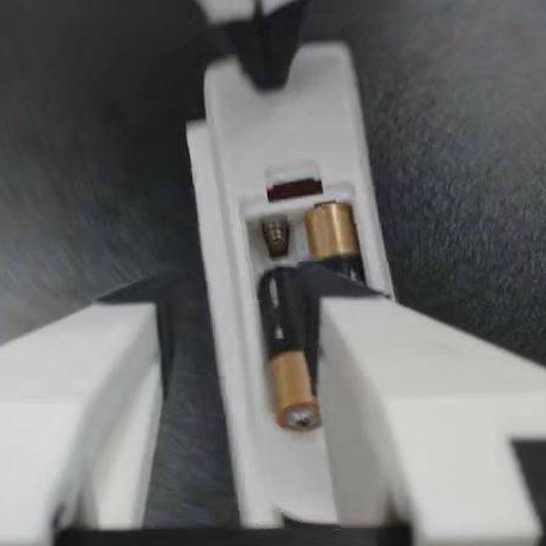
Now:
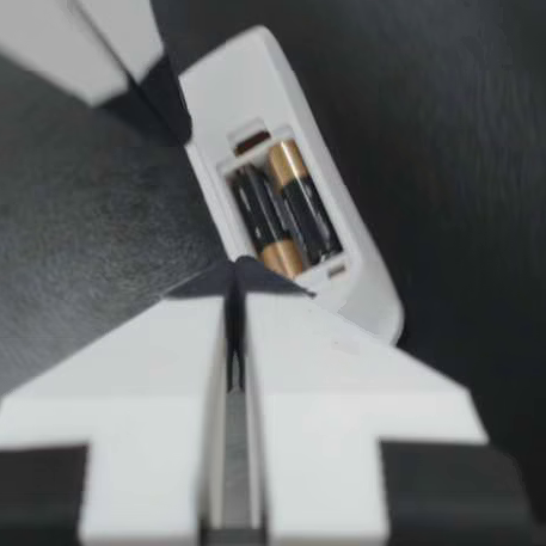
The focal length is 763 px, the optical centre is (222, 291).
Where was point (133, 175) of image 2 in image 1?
[113, 167]
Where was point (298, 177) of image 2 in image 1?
[342, 255]
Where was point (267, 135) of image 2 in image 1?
[317, 187]
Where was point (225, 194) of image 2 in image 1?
[243, 244]
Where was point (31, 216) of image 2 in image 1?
out of view
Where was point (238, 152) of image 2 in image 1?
[273, 195]
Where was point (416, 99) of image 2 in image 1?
[497, 201]
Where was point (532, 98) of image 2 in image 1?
out of view
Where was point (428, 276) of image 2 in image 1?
hidden
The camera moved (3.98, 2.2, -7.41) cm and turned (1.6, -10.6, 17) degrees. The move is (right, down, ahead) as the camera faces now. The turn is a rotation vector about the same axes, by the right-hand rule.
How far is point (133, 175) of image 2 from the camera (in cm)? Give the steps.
In image 1: (113, 167)
Lens distortion: small
Corrected for the turn = (113, 167) rotated by (-1.6, 10.6, -17) degrees = (225, 206)
Disparity in x = 225 - 133 = 92 px
Pixels from centre = 225 - 222 = 3 px
Depth = (focal length * move right - pixels from centre * move ahead) / disparity = (763 * 3.98 - 3 * (-7.41)) / 92 = (3036.74 - (-22.23)) / 92 = 3058.97 / 92 = 33.2 cm
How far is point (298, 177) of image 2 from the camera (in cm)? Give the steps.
In image 1: (342, 255)
Lens distortion: small
Corrected for the turn = (342, 255) rotated by (-1.6, 10.6, -17) degrees = (477, 218)
Disparity in x = 477 - 298 = 179 px
Pixels from centre = 477 - 222 = 255 px
Depth = (focal length * move right - pixels from centre * move ahead) / disparity = (763 * 3.98 - 255 * (-7.41)) / 179 = (3036.74 - (-1889.55)) / 179 = 4926.29 / 179 = 27.5 cm
